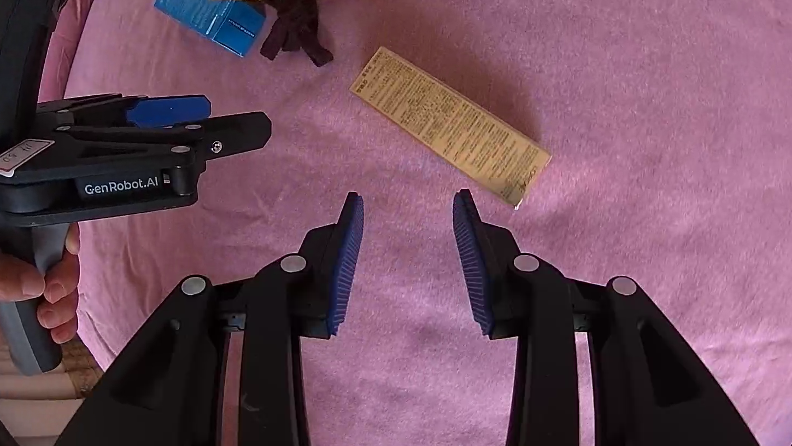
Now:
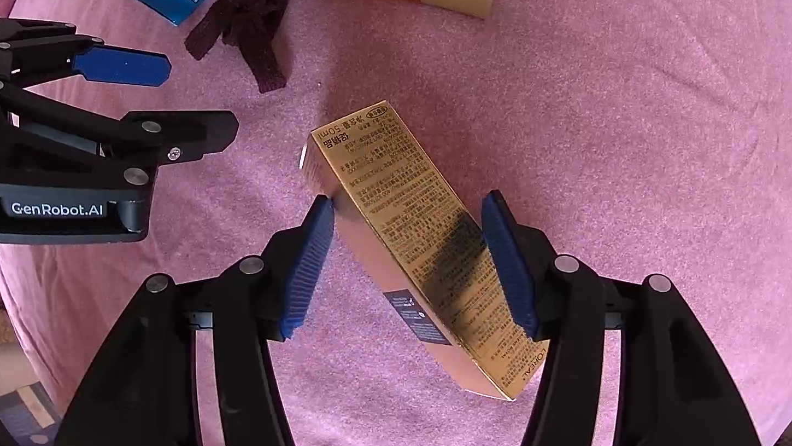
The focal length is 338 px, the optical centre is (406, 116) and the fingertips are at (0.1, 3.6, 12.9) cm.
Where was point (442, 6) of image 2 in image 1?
out of view
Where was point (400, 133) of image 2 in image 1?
[395, 62]
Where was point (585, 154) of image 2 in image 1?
[528, 31]
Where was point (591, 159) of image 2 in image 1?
[533, 33]
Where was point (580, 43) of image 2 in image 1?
out of view
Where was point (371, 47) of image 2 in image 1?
[379, 19]
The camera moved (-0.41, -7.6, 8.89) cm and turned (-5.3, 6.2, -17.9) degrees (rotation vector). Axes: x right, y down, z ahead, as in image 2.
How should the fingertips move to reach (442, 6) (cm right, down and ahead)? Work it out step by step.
Match in image 1: out of view, so can't triangulate
Depth ≈ 16.6 cm
Right of the camera ≈ 1.8 cm
Down from the camera ≈ -5.7 cm
From the fingertips = (right, down, depth) - fingertips = (1.8, -5.7, 16.6) - (0.1, 3.6, 12.9) = (1.7, -9.3, 3.7) cm
Between the fingers? no
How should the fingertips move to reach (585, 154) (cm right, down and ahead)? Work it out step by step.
Match in image 1: (528, 31)
Lens distortion: too large to triangulate
Depth ≈ 14.8 cm
Right of the camera ≈ 8.8 cm
Down from the camera ≈ 1.9 cm
From the fingertips = (right, down, depth) - fingertips = (8.8, 1.9, 14.8) - (0.1, 3.6, 12.9) = (8.7, -1.7, 1.9) cm
Between the fingers? no
